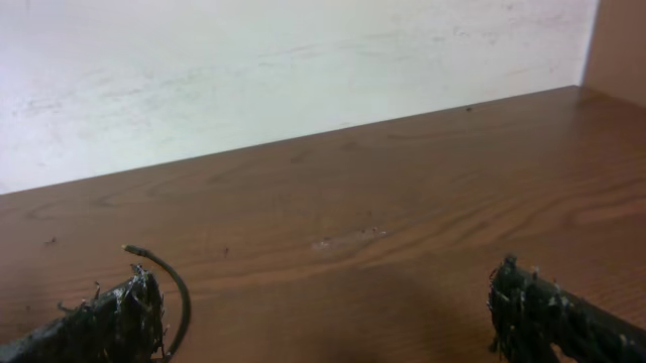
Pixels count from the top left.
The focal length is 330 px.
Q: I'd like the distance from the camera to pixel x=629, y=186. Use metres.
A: 0.347 m
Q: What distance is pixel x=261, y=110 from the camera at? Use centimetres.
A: 57.8 cm
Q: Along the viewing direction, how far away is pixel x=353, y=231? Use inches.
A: 14.3 in
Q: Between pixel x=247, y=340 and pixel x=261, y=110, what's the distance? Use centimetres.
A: 40.2 cm
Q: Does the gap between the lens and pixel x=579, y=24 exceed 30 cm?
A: Yep
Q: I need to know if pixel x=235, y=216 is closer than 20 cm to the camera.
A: Nope
